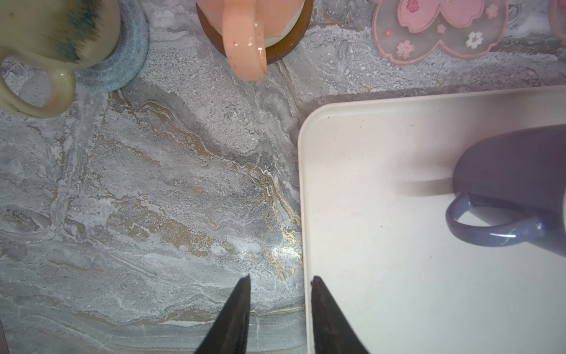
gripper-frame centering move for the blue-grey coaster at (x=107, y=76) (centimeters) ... left 17.1, up 7.9
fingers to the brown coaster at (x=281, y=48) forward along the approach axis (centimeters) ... 15.3
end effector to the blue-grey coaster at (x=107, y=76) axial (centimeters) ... 15.9
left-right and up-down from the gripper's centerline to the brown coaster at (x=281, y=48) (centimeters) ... right 0.4, up 10.2
